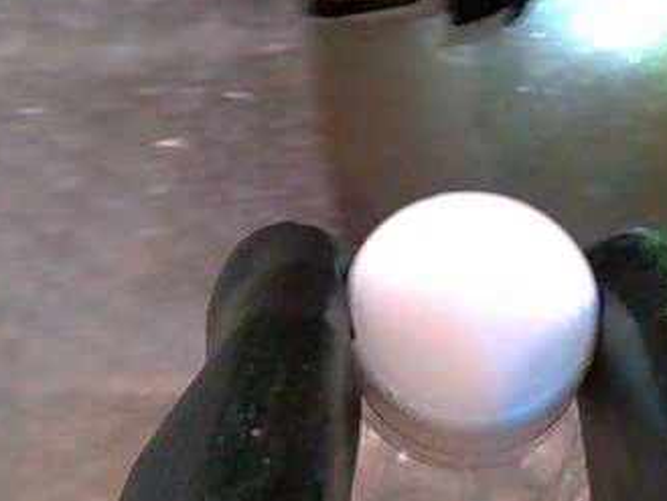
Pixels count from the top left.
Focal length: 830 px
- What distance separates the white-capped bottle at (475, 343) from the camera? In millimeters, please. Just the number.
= 83
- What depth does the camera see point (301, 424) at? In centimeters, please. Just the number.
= 6.5
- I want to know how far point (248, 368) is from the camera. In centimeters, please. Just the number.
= 7.0
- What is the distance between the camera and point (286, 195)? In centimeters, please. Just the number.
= 17.6
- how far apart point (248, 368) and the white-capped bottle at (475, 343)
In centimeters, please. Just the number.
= 2.5
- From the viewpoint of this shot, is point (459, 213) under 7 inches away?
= yes
